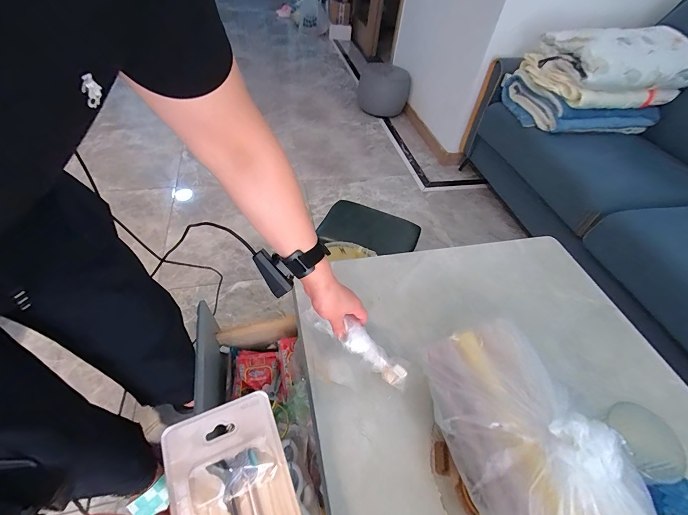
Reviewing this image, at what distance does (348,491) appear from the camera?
1.335 feet

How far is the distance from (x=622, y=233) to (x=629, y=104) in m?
0.621

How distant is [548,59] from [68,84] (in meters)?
1.584

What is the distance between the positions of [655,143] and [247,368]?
1.764m

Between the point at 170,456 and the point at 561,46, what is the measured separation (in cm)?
168.8

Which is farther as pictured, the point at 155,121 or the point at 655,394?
the point at 155,121

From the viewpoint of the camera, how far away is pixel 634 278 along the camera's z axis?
3.132 ft

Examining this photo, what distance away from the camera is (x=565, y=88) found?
46.43 inches

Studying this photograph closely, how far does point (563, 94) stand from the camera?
1187mm

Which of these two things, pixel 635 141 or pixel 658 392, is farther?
pixel 635 141

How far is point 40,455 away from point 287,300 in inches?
31.13

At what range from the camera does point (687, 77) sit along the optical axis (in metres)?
1.228

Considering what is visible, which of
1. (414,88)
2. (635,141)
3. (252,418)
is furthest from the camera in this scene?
(414,88)

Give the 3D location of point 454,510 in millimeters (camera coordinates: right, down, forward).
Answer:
(134, 305, 381)

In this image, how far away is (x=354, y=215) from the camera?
1235mm

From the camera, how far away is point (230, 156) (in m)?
0.325

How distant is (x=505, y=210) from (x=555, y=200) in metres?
0.311

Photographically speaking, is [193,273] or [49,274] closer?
[49,274]

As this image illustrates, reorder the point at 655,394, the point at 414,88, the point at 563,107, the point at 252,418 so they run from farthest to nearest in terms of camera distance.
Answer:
the point at 414,88 → the point at 563,107 → the point at 655,394 → the point at 252,418

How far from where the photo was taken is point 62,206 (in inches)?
14.84

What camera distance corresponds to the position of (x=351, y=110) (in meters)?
2.149

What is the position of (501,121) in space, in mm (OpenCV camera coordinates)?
(699, -607, 1399)

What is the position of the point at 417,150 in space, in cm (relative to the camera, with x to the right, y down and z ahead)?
(45.8, -66.1, 194.9)
